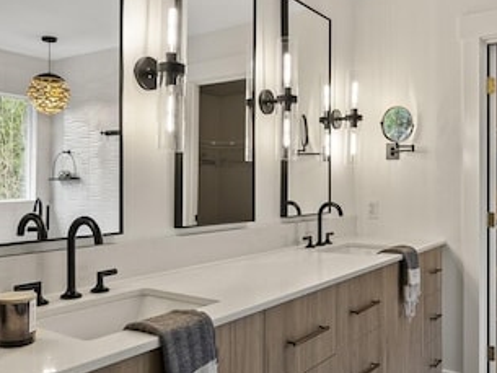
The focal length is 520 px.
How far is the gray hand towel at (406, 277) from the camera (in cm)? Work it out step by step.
Edges: (388, 247), (415, 315)
Actual size ≈ 34.9 cm
Size in pixels = √((415 − 388)² + (315 − 247)²) = 73 px
Distance = focal length × actual size ÷ size in pixels = 520 × 34.9 ÷ 73 = 248.6 cm
